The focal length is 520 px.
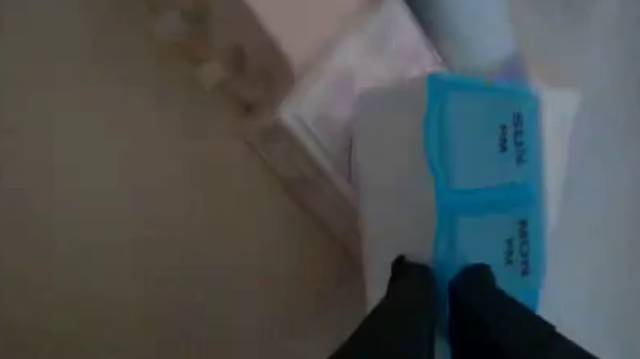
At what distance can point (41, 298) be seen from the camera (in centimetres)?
11.2

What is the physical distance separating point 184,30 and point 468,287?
100mm

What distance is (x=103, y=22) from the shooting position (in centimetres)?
12.9

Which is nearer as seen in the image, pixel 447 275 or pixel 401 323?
pixel 401 323

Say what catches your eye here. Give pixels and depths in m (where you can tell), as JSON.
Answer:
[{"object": "pinkish box", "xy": [298, 60]}, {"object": "blue-and-white pill organizer", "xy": [487, 181], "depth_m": 0.107}]

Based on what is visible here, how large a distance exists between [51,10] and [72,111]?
0.075 feet

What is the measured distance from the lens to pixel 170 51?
0.452 feet

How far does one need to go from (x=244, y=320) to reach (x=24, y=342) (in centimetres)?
4.9

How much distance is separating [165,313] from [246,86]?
6.4 cm

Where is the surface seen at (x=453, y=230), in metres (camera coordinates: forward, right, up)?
(0.103, 0.028, -0.010)

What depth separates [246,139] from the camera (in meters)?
0.148

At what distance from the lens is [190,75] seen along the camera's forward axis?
0.460ft

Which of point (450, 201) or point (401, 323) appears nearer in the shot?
point (401, 323)

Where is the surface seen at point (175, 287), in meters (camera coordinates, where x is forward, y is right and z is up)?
(0.129, -0.034, -0.026)

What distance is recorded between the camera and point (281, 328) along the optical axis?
0.144 metres

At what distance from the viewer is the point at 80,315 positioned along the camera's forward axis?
4.54 inches

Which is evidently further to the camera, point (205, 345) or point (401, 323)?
point (205, 345)

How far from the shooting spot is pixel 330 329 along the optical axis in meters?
0.155
